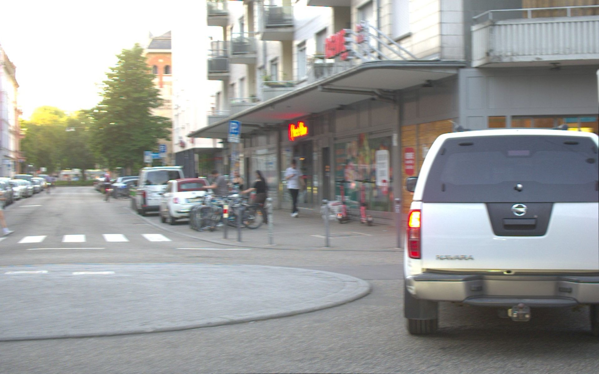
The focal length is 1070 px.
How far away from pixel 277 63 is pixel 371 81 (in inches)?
681

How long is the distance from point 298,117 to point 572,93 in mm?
17823

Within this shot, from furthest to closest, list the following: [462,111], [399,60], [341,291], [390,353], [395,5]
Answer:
1. [395,5]
2. [399,60]
3. [462,111]
4. [341,291]
5. [390,353]

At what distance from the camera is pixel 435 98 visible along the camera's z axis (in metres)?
24.6

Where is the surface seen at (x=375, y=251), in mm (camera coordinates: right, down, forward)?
(1465, 1272, 20206)

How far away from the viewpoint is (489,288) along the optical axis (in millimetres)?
8002

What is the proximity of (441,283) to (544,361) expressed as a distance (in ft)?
3.27

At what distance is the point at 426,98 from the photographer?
25.1m

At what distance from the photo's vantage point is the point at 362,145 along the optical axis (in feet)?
101

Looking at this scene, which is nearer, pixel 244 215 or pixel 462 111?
pixel 462 111

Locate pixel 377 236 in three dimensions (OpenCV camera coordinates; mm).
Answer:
(1740, 1158, 23260)

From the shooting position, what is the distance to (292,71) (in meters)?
39.2

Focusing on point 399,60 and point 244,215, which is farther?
point 244,215

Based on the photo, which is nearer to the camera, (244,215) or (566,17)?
(566,17)

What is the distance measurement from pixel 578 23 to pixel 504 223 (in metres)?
14.1

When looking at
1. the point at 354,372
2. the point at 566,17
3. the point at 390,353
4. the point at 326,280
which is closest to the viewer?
the point at 354,372

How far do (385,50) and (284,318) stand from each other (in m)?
14.8

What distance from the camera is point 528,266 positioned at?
7.96 m

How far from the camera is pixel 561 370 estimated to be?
306 inches

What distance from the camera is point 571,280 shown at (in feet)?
26.1

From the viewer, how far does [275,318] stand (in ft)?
33.3

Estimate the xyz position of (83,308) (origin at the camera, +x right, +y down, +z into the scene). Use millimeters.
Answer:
(-2136, 1242, 10669)

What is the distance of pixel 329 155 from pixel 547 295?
27.2 m
